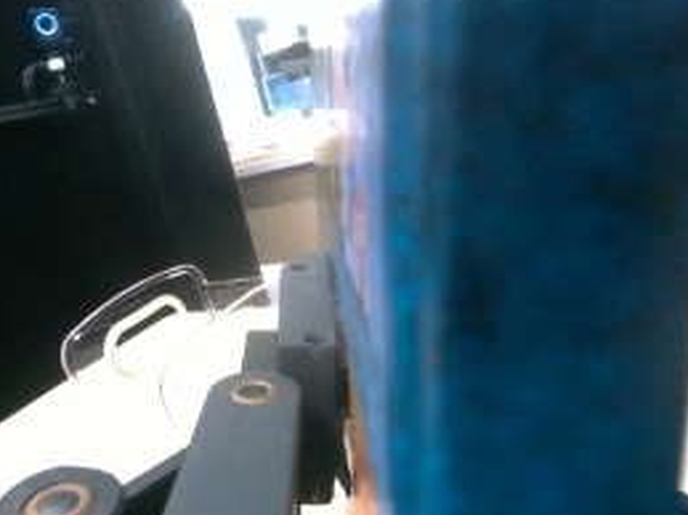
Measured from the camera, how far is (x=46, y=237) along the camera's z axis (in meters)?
1.45

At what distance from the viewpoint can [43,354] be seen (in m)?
1.40

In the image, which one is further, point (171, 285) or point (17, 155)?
point (17, 155)

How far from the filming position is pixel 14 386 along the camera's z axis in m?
1.33

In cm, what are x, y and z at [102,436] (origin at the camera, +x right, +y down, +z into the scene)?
(-22.6, 16.8, 52.2)

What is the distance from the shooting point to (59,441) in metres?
0.53

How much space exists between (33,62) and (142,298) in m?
1.35

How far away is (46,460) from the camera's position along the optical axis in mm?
507

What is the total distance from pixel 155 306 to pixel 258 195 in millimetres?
1526

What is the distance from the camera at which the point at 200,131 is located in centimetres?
157.2

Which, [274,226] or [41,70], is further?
[274,226]

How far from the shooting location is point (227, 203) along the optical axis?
162.1cm

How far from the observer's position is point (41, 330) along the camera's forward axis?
1.41 meters

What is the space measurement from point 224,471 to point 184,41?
162.5 centimetres

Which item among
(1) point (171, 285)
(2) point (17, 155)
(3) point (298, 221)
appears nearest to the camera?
(1) point (171, 285)

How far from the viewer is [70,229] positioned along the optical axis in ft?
4.97

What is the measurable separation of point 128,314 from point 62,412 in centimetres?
28.1

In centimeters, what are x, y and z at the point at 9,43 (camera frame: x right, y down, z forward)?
(-86.2, -55.2, 141.7)

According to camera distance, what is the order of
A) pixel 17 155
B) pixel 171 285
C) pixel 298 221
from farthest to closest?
pixel 298 221 → pixel 17 155 → pixel 171 285

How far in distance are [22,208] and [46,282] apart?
19.9 cm

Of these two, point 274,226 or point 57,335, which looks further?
point 274,226

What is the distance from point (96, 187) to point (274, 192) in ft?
1.83

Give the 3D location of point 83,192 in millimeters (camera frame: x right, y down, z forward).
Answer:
(-726, -182, 1556)
